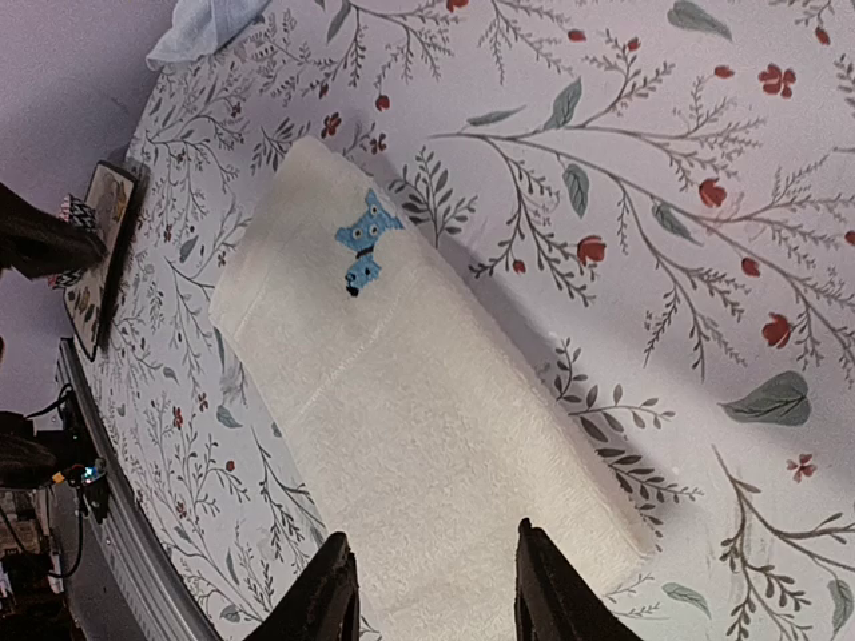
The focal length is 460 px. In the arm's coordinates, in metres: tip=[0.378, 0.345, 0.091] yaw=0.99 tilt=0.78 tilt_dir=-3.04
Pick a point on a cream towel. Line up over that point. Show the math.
Cream towel: at (429, 441)
Going straight down, the gripper lands at: (541, 482)
Error right in the image ≈ -0.048 m
Error up in the image ≈ 0.014 m
Image right, in the arm's axes = (cos(yaw), sin(yaw)) = (cos(0.99), sin(0.99)) = (0.549, 0.836)
Image up, in the arm's axes = (-sin(yaw), cos(yaw)) = (-0.836, 0.549)
Move = error right × image right + error up × image up = -0.048 × (0.549, 0.836) + 0.014 × (-0.836, 0.549) = (-0.038, -0.032) m
New position = tip + move = (0.378, 0.345) + (-0.038, -0.032) = (0.340, 0.313) m
Distance to move = √((-0.038)² + (-0.032)²) = 0.050 m
Lined up already (within 0.02 m)? 0.050 ≥ 0.02, so no
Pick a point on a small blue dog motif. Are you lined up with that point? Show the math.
Small blue dog motif: at (361, 237)
Going straight down, the gripper lands at: (541, 482)
Error right in the image ≈ -0.085 m
Error up in the image ≈ 0.107 m
Image right, in the arm's axes = (cos(yaw), sin(yaw)) = (cos(0.99), sin(0.99)) = (0.549, 0.836)
Image up, in the arm's axes = (-sin(yaw), cos(yaw)) = (-0.836, 0.549)
Move = error right × image right + error up × image up = -0.085 × (0.549, 0.836) + 0.107 × (-0.836, 0.549) = (-0.136, -0.012) m
New position = tip + move = (0.378, 0.345) + (-0.136, -0.012) = (0.242, 0.333) m
Distance to move = √((-0.136)² + (-0.012)²) = 0.137 m
Lined up (within 0.02 m)? 0.137 ≥ 0.02, so no
